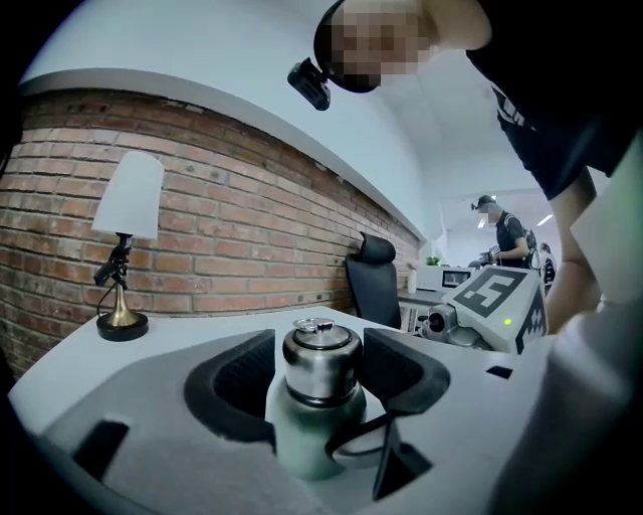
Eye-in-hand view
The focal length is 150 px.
Operator: Which has the lower depth value, pixel column 433, row 175 or pixel column 288, row 279?
Robot: Pixel column 288, row 279.
Operator: Give an estimate of the distance between pixel column 288, row 279 and pixel column 214, row 294.
Robot: Approx. 0.285 meters.
Operator: Less than 0.6 meters from the camera: is that where pixel column 348, row 312 is?
Robot: No.
Operator: I'd like the distance from the camera to pixel column 214, row 294.
Robot: Approx. 0.415 meters.
